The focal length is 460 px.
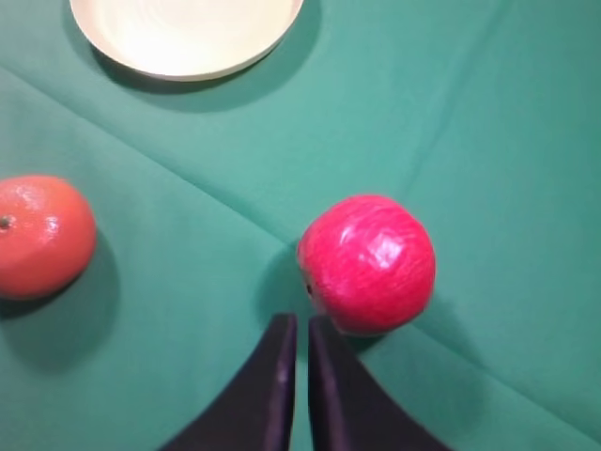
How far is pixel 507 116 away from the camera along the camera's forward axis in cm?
33.0

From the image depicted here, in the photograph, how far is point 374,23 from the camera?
1.163 ft

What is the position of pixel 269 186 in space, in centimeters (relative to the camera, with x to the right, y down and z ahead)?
(-2.1, -2.1, 31.3)

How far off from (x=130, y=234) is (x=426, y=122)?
0.216 metres

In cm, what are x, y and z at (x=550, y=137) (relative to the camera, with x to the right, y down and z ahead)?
(17.5, -5.6, 32.5)

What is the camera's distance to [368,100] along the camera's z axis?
334 mm

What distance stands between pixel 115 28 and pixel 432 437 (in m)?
0.362

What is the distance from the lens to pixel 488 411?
27.2cm

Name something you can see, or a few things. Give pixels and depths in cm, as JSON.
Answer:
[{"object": "apple", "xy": [366, 264], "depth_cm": 22.5}]

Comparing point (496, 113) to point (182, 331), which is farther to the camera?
point (496, 113)

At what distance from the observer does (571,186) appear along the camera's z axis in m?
0.314

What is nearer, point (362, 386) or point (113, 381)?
point (362, 386)

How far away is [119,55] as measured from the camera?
0.332m

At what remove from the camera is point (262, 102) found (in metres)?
0.333

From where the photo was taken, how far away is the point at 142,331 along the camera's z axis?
28.5 cm

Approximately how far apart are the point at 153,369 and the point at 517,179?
26.4cm

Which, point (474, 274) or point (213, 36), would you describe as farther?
point (213, 36)
